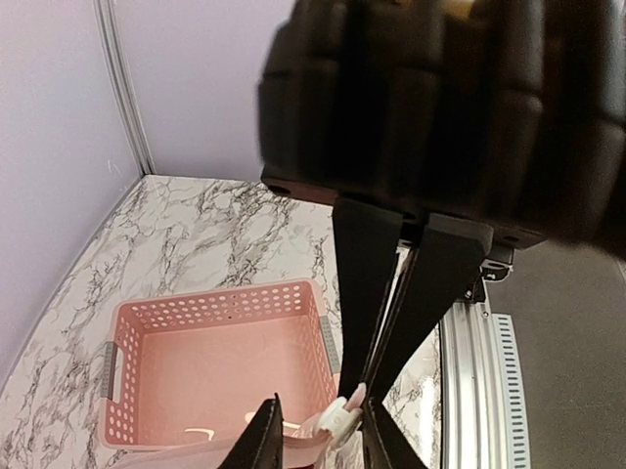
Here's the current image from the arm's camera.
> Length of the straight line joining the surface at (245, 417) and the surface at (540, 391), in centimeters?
43.5 centimeters
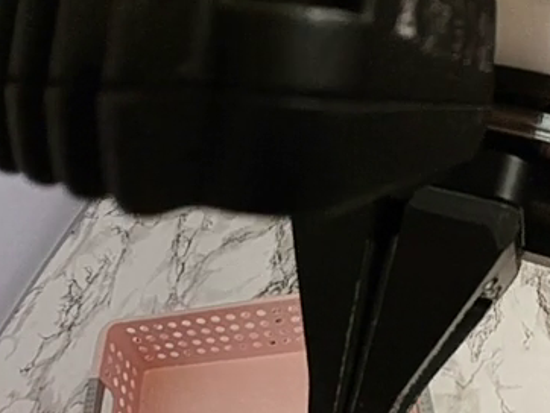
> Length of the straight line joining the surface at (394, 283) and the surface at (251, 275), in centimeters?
51.8 centimeters
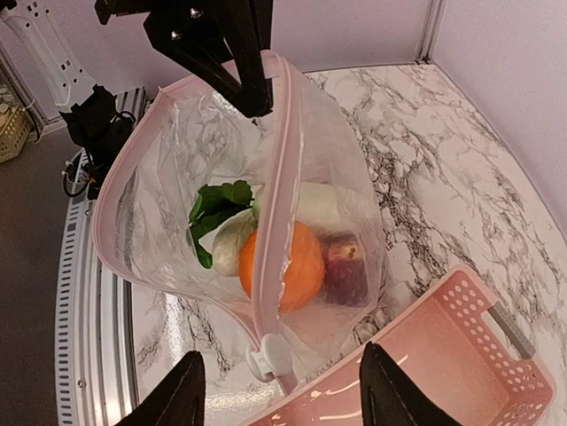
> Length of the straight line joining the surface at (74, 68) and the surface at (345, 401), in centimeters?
56.2 centimeters
